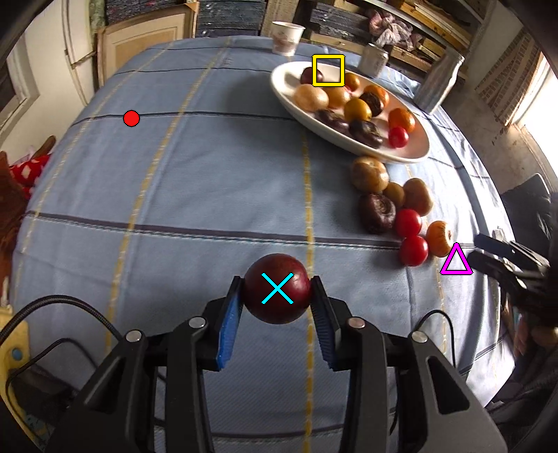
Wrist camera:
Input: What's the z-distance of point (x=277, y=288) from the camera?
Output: 102 mm
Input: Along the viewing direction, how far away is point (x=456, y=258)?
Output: 202 mm
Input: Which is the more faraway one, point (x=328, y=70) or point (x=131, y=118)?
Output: Point (x=328, y=70)
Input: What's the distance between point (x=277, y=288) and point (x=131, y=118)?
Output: 285 mm
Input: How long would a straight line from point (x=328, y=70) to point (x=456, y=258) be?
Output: 370 mm
